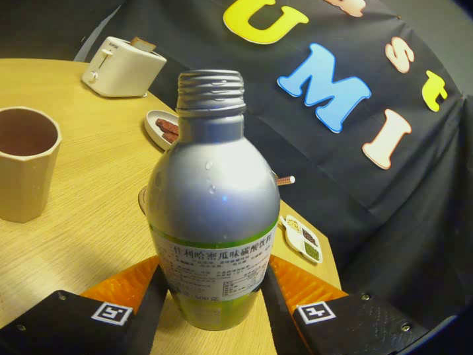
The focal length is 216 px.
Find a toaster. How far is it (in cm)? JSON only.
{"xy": [121, 67], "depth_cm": 49.8}
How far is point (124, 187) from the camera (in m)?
0.323
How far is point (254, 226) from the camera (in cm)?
8.4
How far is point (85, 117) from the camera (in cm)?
42.0
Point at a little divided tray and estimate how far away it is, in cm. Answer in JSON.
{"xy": [303, 235], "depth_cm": 50.6}
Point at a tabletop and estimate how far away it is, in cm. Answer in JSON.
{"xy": [52, 241], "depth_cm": 18.1}
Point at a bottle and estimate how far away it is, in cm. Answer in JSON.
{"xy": [211, 202], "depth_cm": 7.8}
